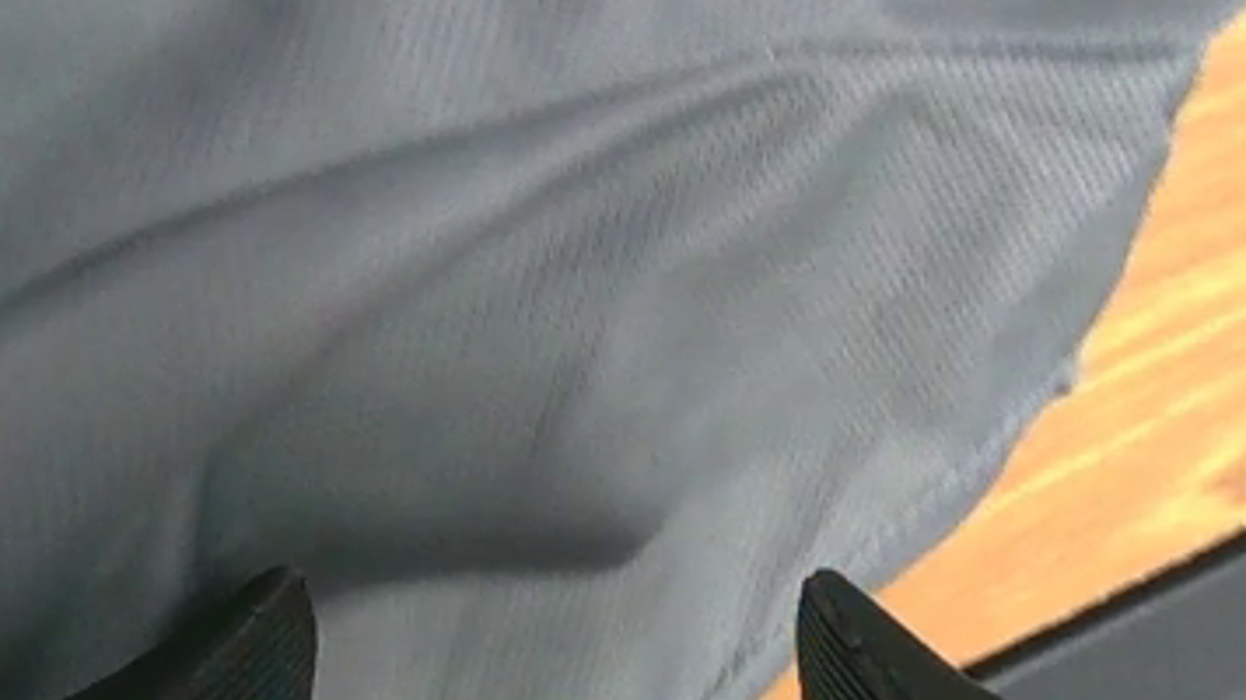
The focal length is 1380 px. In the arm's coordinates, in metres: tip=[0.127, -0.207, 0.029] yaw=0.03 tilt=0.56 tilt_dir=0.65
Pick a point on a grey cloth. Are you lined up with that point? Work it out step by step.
Grey cloth: at (526, 99)
Where the gripper would land: (478, 513)
Gap right in the picture ~ 0.007 m
Gap up in the picture ~ 0.050 m
Picture right, in the arm's axes = (cos(yaw), sin(yaw)) = (cos(0.03), sin(0.03)) = (1.000, 0.030)
Picture up, in the arm's axes = (-sin(yaw), cos(yaw)) = (-0.030, 1.000)
Move = gap right * picture right + gap up * picture up = 0.007 * (1.000, 0.030) + 0.050 * (-0.030, 1.000) = (0.005, 0.050) m
Goal = tip + move = (0.127, -0.207) + (0.005, 0.050) = (0.132, -0.157) m
Length of the move = sqrt(0.005**2 + 0.050**2) = 0.050 m
Lined up (within 0.02 m)? 0.050 >= 0.02, so no
